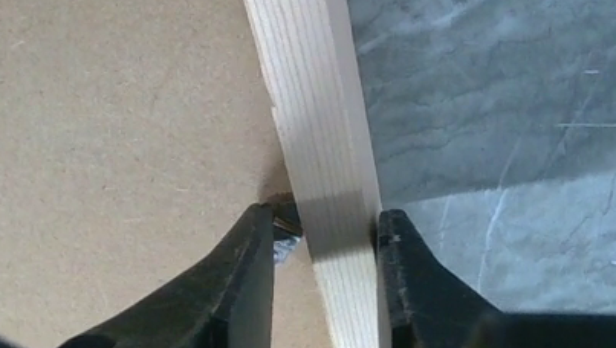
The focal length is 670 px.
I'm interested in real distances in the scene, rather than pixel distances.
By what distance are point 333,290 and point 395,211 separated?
30 mm

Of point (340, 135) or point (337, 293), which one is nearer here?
point (340, 135)

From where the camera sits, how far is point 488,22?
0.130m

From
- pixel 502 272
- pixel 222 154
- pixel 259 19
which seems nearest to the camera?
pixel 259 19

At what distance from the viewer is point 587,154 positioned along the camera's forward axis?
144mm

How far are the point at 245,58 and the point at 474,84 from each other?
0.159 feet

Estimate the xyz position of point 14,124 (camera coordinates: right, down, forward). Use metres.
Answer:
(-0.064, -0.011, 0.149)

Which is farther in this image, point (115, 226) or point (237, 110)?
point (115, 226)

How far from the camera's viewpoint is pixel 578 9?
0.125m

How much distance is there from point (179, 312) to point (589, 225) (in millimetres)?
107

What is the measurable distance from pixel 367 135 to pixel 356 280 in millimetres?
35

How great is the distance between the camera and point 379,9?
0.434 ft

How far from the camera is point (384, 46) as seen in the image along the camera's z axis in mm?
137

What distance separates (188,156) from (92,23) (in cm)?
3.4

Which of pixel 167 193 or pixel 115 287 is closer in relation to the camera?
pixel 167 193

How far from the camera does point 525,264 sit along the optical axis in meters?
0.164

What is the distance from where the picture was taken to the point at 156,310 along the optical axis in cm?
9.0

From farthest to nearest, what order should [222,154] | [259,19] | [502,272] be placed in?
[502,272] → [222,154] → [259,19]

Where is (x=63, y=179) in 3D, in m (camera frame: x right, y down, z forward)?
(-0.056, 0.001, 0.157)

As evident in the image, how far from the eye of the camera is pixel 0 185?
16.1 cm

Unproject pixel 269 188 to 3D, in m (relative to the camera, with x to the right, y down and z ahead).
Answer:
(-0.008, 0.003, 0.150)

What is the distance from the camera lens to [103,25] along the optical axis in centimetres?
13.1

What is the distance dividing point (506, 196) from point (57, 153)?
0.103 metres
